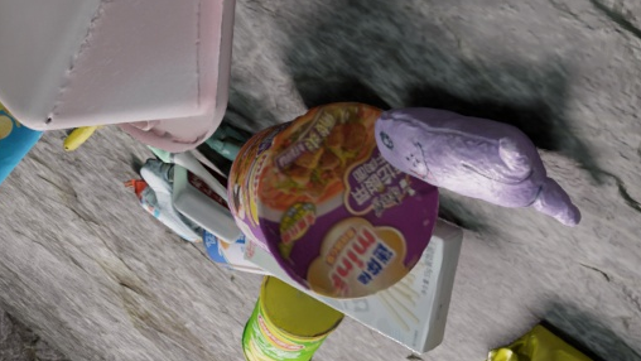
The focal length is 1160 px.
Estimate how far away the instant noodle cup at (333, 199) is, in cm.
69.4
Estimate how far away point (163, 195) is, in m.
1.009
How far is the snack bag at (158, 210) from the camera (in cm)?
109.2
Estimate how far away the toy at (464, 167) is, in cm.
59.8
